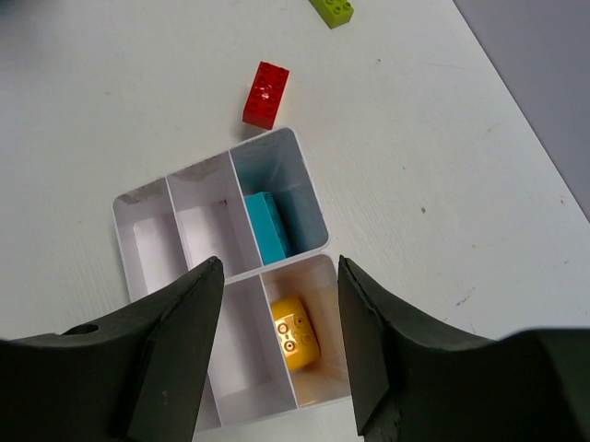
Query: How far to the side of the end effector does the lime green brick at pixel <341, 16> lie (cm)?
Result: Estimate: 6.2 centimeters right.
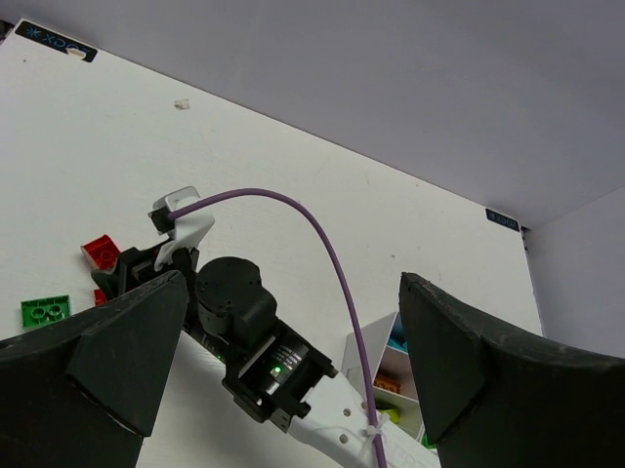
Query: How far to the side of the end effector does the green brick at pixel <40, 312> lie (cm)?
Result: Estimate: 30.4 centimeters left.
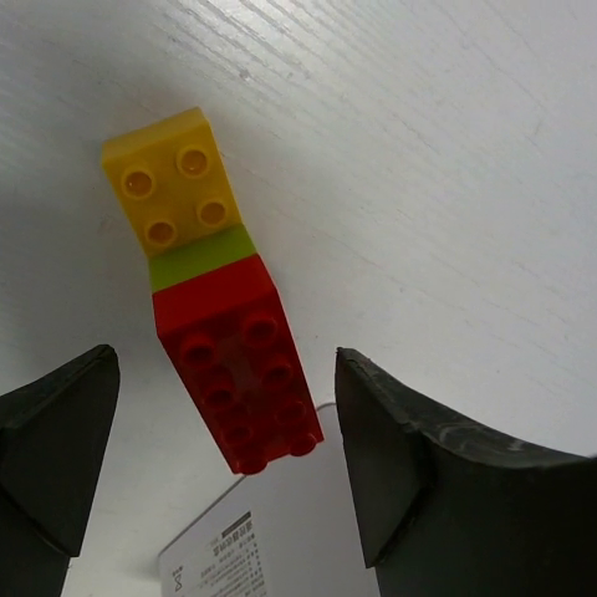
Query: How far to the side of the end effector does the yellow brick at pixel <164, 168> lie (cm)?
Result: Estimate: 1.6 centimeters left.
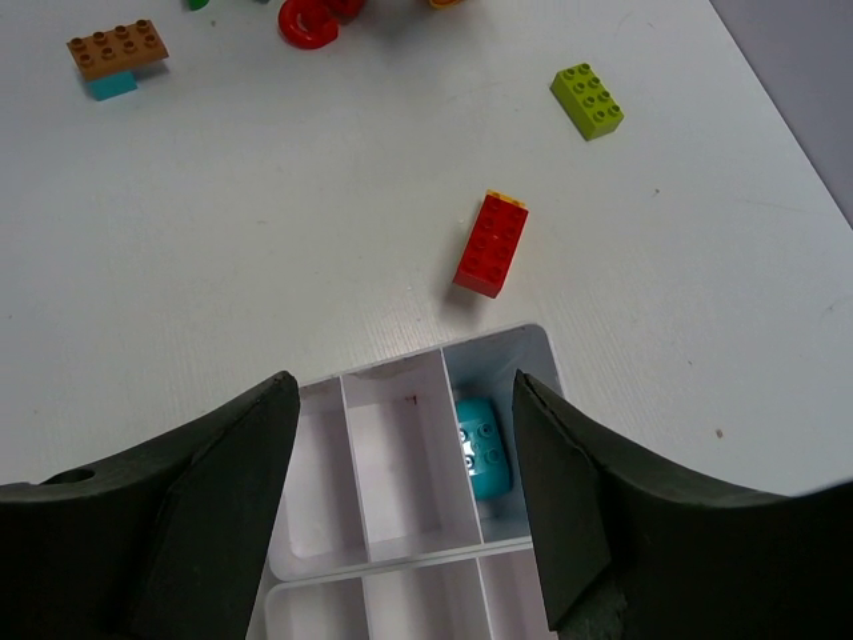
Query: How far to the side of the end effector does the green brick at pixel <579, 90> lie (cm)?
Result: Estimate: 13.5 centimeters right.
